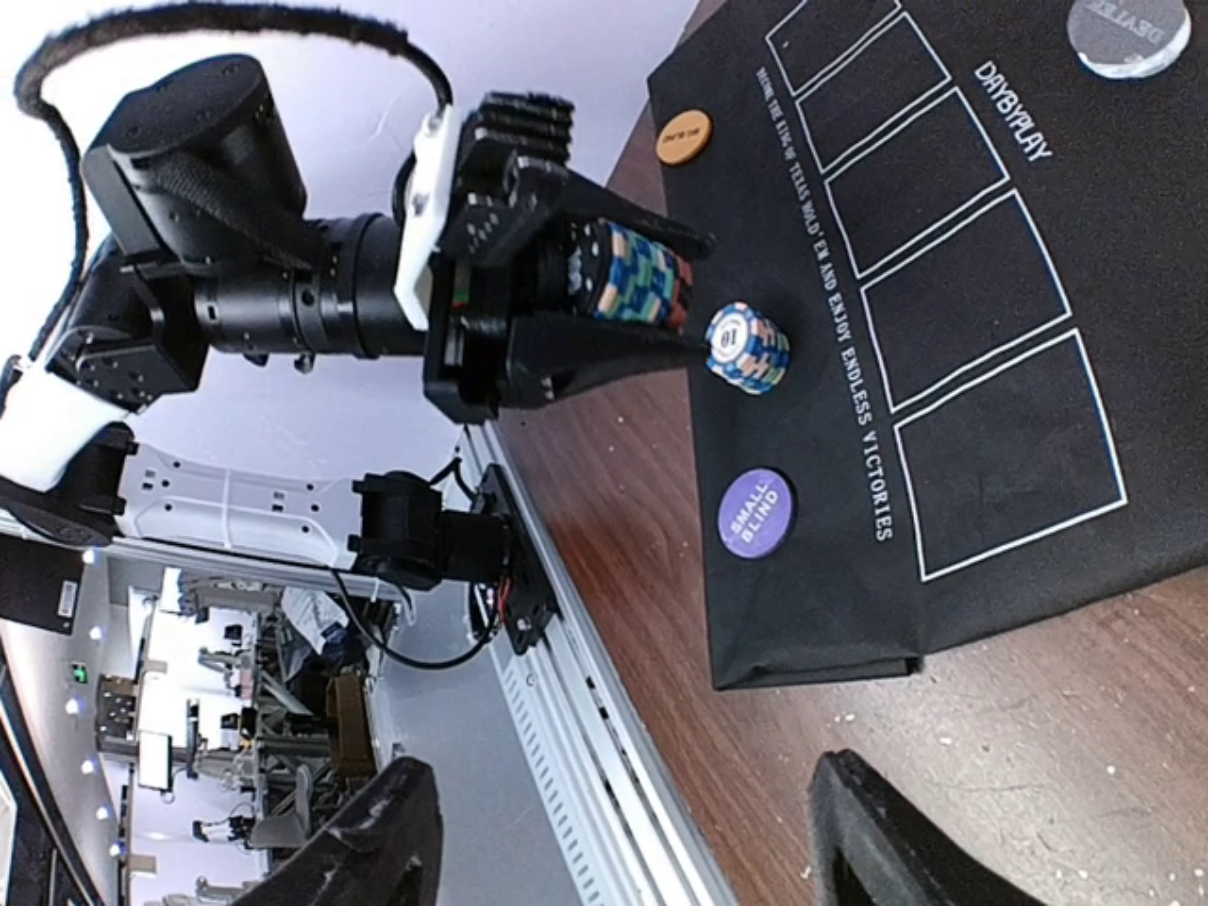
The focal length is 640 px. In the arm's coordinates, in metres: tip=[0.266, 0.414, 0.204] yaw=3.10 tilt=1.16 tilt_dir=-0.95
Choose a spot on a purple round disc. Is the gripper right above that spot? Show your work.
Purple round disc: at (757, 510)
Where the gripper would land: (1036, 701)
Offset right in the picture ≈ -0.126 m
Offset up in the picture ≈ 0.111 m
Picture right, in the arm's axes = (cos(yaw), sin(yaw)) = (cos(3.10), sin(3.10)) = (-0.999, 0.042)
Picture up, in the arm's axes = (-sin(yaw), cos(yaw)) = (-0.042, -0.999)
Move = offset right * picture right + offset up * picture up = -0.126 * (-0.999, 0.042) + 0.111 * (-0.042, -0.999) = (0.121, -0.116) m
Goal = tip + move = (0.266, 0.414) + (0.121, -0.116) = (0.387, 0.298) m
Length of the move = sqrt(0.121^2 + (-0.116)^2) = 0.168 m
Lined up (within 0.02 m)? 0.168 >= 0.02, so no
